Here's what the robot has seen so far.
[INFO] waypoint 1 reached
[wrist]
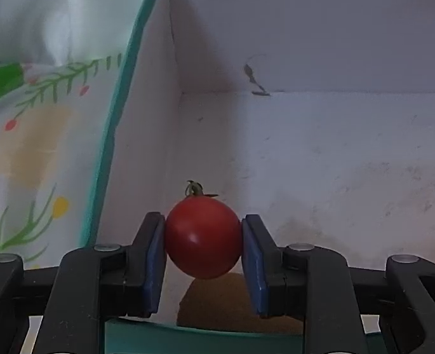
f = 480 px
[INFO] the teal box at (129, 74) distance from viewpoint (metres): 0.19
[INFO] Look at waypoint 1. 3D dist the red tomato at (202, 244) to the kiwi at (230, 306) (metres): 0.07
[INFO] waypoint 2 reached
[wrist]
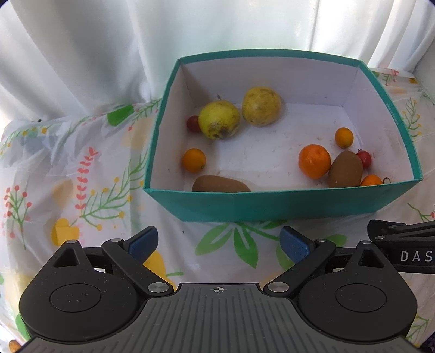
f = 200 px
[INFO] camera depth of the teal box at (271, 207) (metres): 0.18
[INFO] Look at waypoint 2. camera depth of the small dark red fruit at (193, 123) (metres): 0.30
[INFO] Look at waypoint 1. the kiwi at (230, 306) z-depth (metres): 0.20
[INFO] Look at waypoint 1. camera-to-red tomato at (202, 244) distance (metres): 0.14
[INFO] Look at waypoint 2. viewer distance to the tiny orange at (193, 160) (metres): 0.26
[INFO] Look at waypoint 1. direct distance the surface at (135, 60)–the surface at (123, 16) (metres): 0.14
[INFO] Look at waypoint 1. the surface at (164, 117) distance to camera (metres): 0.27
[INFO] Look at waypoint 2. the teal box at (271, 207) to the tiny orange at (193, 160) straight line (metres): 0.13
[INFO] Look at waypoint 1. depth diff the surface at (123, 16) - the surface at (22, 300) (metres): 0.23
